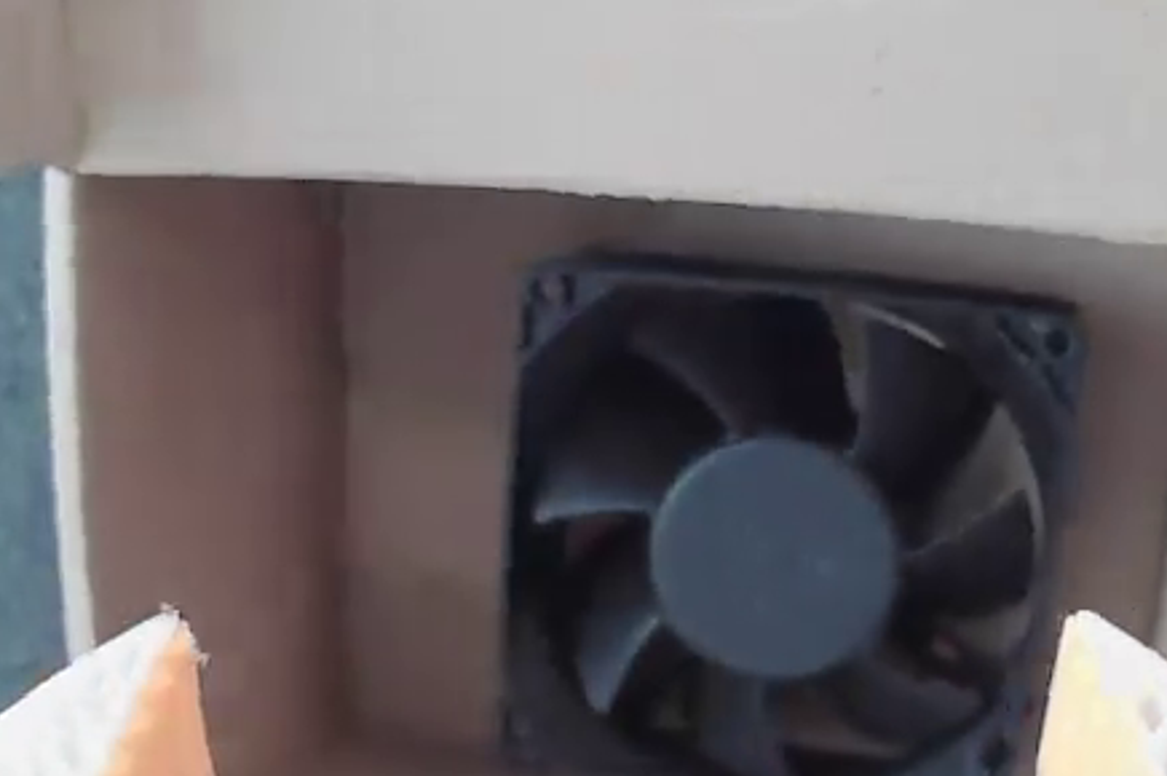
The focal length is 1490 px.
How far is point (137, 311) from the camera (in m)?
0.22
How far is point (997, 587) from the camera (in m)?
0.24
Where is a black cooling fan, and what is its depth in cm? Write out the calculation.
Position in the image: (788, 531)
Endpoints: (512, 515), (1044, 574)
Apparent size = sqrt((1044 - 512)**2 + (574 - 515)**2) = 535 px
Actual size ~ 9.1 cm
Distance = focal length * actual size / apparent size = 1490 * 9.1 / 535 = 25.3 cm
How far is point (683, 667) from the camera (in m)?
0.26
